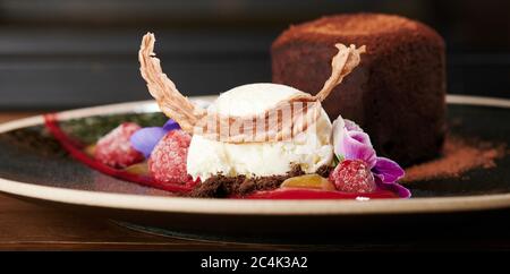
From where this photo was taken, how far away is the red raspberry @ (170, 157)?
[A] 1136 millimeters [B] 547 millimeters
B

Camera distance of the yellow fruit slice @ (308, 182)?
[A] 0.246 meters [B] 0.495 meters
B

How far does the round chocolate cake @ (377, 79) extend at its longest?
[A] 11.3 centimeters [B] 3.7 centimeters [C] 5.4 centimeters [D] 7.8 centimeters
D

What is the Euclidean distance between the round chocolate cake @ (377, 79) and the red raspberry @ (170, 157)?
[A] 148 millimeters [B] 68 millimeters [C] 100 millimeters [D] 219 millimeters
C

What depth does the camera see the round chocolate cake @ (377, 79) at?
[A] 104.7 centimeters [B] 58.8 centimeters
B

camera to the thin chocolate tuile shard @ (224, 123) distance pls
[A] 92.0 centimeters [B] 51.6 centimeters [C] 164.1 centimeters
B

